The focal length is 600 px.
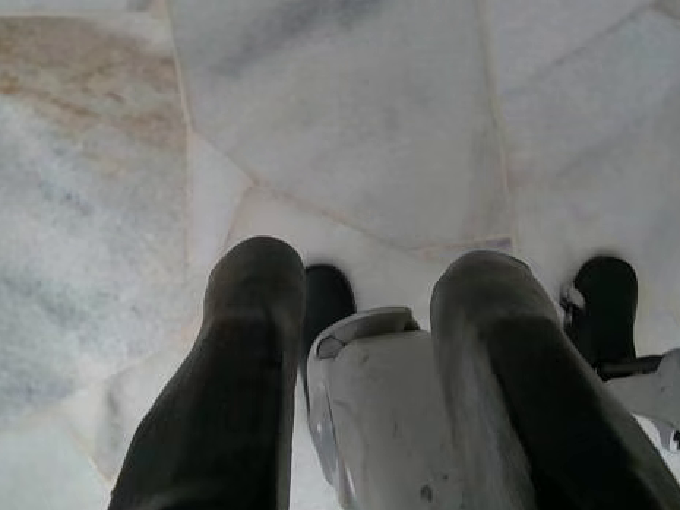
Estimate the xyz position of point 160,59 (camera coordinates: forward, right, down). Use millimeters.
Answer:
(595, -181, -197)

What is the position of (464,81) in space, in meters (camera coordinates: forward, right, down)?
(0.623, 0.128, -0.181)

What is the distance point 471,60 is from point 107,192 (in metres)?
0.40

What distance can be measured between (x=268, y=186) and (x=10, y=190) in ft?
0.85

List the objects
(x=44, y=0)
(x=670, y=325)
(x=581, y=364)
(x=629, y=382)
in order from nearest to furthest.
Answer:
(x=581, y=364), (x=629, y=382), (x=44, y=0), (x=670, y=325)

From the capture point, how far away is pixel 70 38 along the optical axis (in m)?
0.59

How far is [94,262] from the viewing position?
0.61 metres

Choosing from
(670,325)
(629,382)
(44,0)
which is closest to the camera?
(629,382)

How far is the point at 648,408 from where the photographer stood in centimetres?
48.4

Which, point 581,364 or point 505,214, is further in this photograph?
point 505,214

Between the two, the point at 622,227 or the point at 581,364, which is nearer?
the point at 581,364

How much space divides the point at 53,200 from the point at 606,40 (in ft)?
1.96

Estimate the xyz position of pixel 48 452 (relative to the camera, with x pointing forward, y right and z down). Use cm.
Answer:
(62.7, -30.9, 20.9)

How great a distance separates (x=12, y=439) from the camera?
0.62 meters

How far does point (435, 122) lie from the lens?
2.048 ft

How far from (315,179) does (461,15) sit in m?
0.23

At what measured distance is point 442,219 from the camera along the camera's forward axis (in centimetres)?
63.5

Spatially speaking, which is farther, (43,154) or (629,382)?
(43,154)

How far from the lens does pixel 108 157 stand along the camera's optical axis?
1.973ft

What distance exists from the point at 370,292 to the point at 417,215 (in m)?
0.10

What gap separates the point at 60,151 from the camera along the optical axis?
0.60 m

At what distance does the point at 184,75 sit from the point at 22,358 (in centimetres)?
33.8

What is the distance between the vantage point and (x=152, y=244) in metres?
0.61
